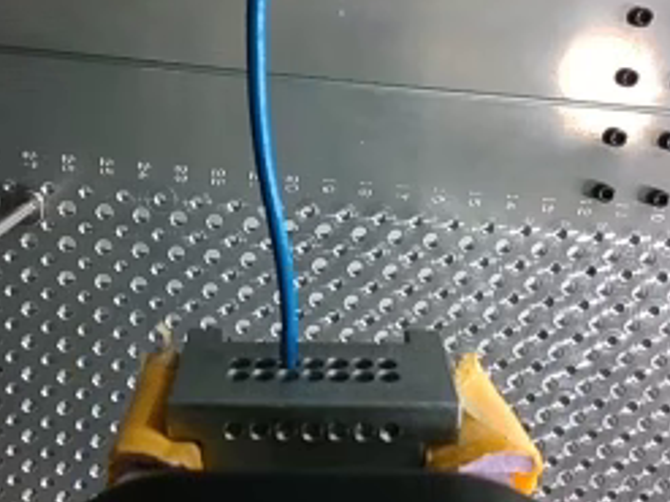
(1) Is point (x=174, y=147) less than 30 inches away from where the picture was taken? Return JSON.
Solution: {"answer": true}
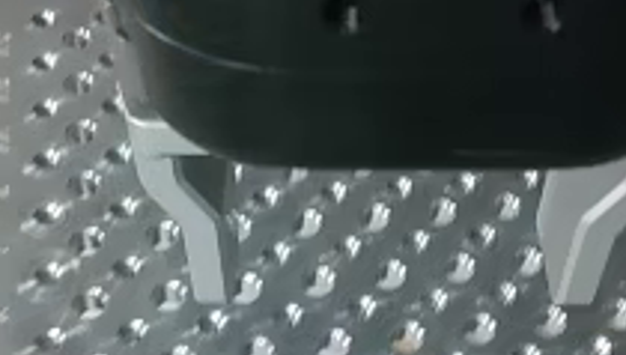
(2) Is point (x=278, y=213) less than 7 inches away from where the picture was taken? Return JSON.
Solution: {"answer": false}
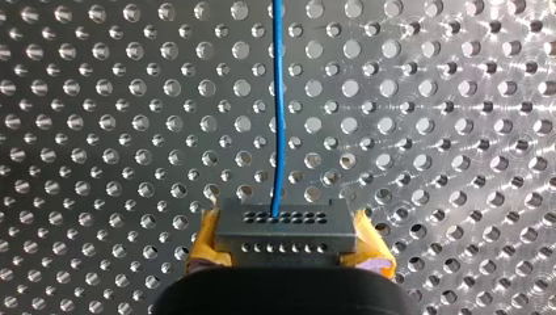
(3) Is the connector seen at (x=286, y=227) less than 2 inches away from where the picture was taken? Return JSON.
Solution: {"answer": false}
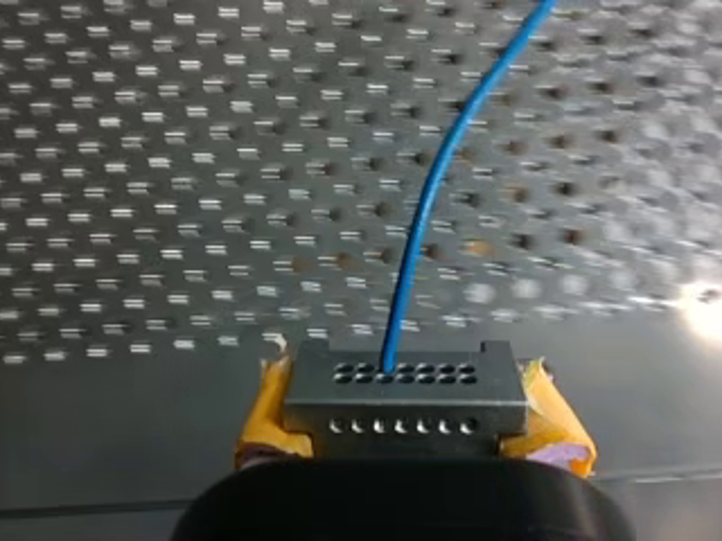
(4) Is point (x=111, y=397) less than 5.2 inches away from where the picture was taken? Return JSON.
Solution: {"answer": false}
